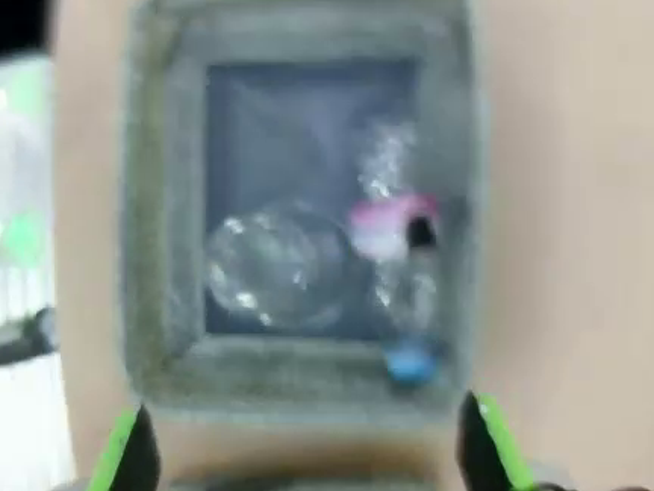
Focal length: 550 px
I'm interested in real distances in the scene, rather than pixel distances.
d(point [453, 112], point [383, 176]): 6.6 cm
d(point [432, 309], point [427, 412]): 8.1 cm
d(point [638, 228], point [280, 291]): 27.3 cm
